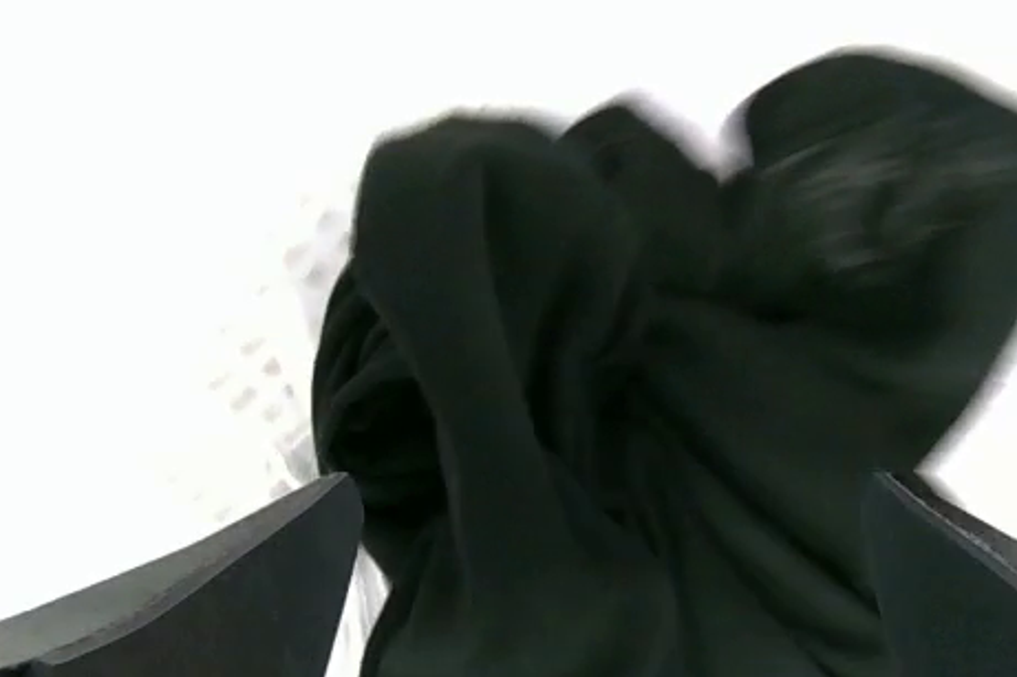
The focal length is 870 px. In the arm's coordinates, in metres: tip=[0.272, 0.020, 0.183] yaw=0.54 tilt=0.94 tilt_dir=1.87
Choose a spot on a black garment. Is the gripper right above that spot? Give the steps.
Black garment: pixel (616, 375)
Spot straight below the gripper: (538, 471)
Offset right in the image ≈ 0.032 m
Offset up in the image ≈ 0.024 m
Image right, in the arm's axes = (cos(yaw), sin(yaw)) = (cos(0.54), sin(0.54)) = (0.858, 0.514)
Image up, in the arm's axes = (-sin(yaw), cos(yaw)) = (-0.514, 0.858)
Move = offset right × image right + offset up × image up = 0.032 × (0.858, 0.514) + 0.024 × (-0.514, 0.858) = (0.015, 0.037) m
Goal = tip + move = (0.272, 0.020) + (0.015, 0.037) = (0.287, 0.057) m
Distance to move = √(0.015² + 0.037²) = 0.040 m
Lined up (within 0.02 m)? 0.040 ≥ 0.02, so no
